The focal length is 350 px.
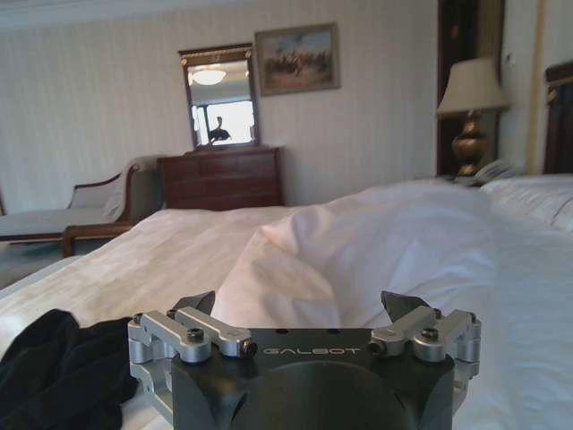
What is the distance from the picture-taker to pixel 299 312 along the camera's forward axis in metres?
0.319

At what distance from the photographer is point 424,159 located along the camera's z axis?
3.561 meters

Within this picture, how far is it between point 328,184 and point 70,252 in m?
2.484

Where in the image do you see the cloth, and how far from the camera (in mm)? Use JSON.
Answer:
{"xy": [54, 367], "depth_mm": 499}

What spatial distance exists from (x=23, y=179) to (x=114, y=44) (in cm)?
182.1

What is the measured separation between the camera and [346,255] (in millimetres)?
499

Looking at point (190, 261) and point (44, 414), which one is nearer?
point (44, 414)

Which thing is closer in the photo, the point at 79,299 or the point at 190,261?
the point at 79,299

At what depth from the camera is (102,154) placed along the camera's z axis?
3.770 m

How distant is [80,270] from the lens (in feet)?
3.567

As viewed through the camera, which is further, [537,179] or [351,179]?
[351,179]

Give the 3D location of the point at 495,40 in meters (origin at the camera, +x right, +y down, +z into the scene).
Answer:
(1.406, -1.164, 2.294)

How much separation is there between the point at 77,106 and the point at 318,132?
8.359ft

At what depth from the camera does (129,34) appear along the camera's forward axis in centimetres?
348.4

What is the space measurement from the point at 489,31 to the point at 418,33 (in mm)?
1085

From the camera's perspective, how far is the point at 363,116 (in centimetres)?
351.6

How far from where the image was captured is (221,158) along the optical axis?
3223mm

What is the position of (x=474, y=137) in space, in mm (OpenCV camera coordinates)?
(1230, -509, 2228)
